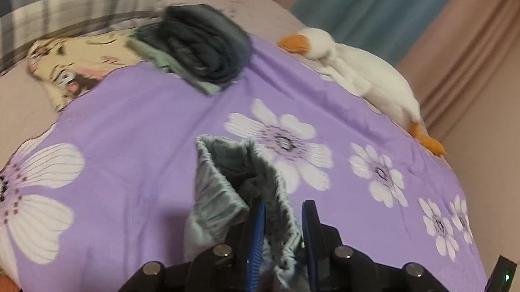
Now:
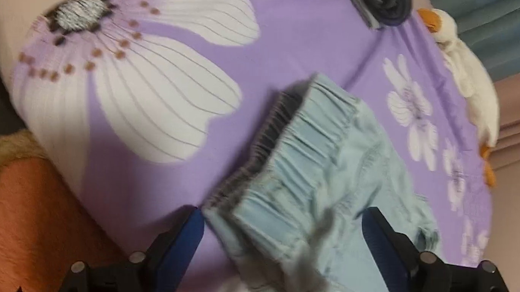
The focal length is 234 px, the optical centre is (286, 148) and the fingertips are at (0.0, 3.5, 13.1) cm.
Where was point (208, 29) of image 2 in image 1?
[50, 179]
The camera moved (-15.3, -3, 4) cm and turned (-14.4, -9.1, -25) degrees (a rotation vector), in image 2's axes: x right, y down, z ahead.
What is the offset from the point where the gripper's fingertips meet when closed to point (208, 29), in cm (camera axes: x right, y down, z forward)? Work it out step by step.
Match in image 1: (50, 179)
Lens distortion: too large to triangulate
Estimated depth ≈ 13.6 cm
Right of the camera ≈ -5.2 cm
Down from the camera ≈ -8.0 cm
From the fingertips = (right, down, depth) - fingertips = (-5.2, -8.0, 13.6) - (0.0, 3.5, 13.1) = (-5.2, -11.5, 0.5) cm
Would closing now pinch that exact spot? no
